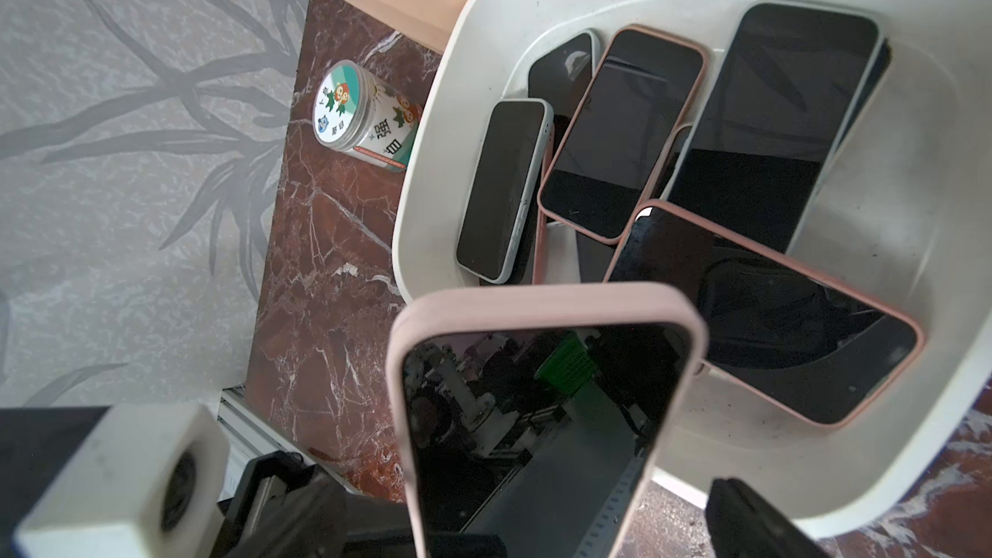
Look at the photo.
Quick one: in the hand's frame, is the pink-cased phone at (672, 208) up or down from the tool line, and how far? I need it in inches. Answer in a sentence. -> The gripper's vertical error to the pink-cased phone at (672, 208), expressed in its own frame, is 0.9 inches up.
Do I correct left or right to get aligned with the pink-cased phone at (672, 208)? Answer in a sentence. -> To center on the pink-cased phone at (672, 208), the arm must translate right.
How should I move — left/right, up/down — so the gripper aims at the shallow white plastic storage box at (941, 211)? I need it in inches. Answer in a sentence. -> For a straight-on approach to the shallow white plastic storage box, shift the end effector 8.8 inches to the right and 0.9 inches up.
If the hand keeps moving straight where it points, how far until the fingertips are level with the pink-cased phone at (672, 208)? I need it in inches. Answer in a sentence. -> The along-axis distance from the fingertips to the pink-cased phone at (672, 208) works out to 5.6 inches.
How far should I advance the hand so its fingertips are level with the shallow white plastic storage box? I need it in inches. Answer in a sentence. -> Measured along the approach axis, the fingertips are short of the shallow white plastic storage box by 5.5 inches.
